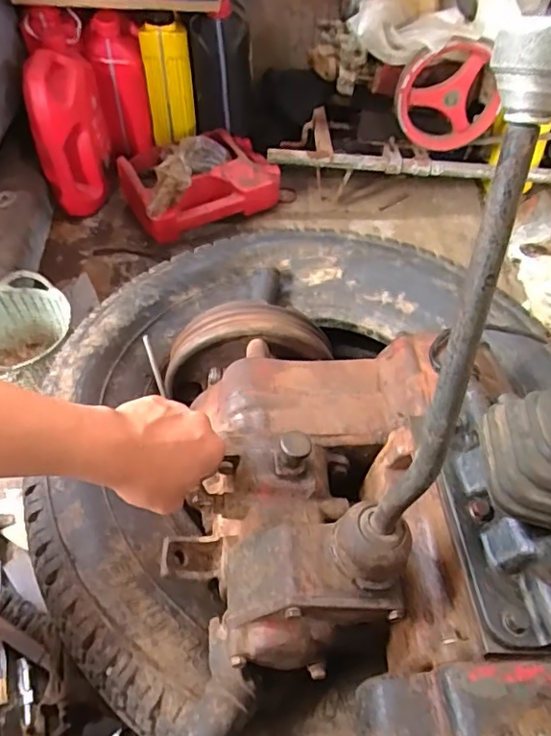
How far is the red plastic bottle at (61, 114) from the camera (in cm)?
107.5
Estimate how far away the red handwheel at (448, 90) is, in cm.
92.4
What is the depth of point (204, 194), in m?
1.072
